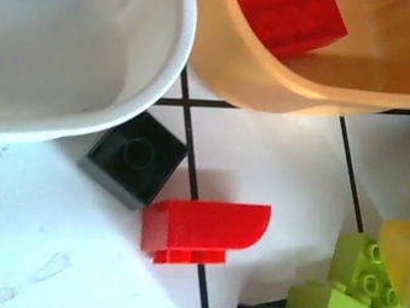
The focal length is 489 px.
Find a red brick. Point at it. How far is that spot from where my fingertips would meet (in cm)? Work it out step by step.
Where the fingertips would meet: pixel (228, 293), depth ≈ 9.4 cm
Red brick: pixel (205, 231), depth ≈ 19.2 cm
Ahead = object depth - fingertip depth = 19.2 - 9.4 = 9.8 cm
Right of the fingertips ≈ -0.8 cm
Down from the fingertips ≈ 1.1 cm
Straight-line distance = √(ahead² + right² + down²) = √(9.8² + (-0.8)² + 1.1²) = 9.9 cm
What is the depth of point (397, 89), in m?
0.289
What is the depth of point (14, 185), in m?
0.193
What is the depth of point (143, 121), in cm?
20.1
